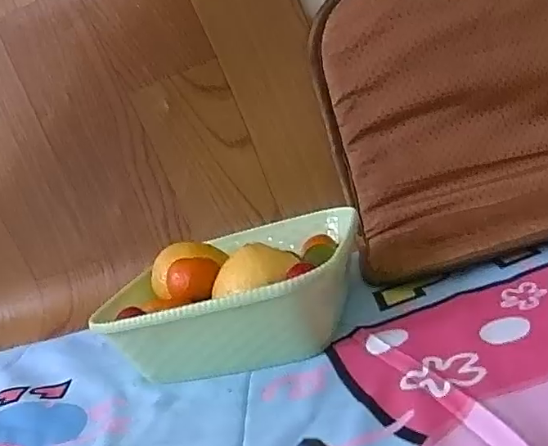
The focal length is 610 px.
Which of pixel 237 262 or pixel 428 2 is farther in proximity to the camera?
pixel 428 2

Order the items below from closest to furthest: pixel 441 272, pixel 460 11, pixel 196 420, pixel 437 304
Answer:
pixel 196 420 < pixel 437 304 < pixel 441 272 < pixel 460 11

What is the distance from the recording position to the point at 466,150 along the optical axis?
21.11 inches

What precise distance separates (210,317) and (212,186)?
252 mm

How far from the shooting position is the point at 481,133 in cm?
53.4

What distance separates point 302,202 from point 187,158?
115mm

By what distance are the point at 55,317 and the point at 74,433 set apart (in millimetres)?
270

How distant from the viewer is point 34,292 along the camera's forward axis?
610mm

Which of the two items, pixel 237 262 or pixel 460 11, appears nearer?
pixel 237 262

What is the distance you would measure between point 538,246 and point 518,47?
0.702 ft

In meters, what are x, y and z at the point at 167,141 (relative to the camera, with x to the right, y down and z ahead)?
(-0.098, -0.077, 0.563)

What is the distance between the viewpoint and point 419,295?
15.45 inches

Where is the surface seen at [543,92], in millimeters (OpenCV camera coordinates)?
(255, -125, 521)

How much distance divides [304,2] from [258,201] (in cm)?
19.3

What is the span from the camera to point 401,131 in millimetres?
540

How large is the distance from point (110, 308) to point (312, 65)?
28.0 centimetres

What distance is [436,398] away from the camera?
0.27 meters

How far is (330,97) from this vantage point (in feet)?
1.78

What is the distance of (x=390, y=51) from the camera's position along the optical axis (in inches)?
20.55

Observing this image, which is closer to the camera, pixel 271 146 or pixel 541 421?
pixel 541 421

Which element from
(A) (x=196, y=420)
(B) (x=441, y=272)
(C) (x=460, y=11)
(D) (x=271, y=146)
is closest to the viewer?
(A) (x=196, y=420)

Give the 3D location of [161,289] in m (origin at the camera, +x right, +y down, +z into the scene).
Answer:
(-0.082, 0.048, 0.439)

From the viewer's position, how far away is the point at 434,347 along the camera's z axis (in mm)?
318
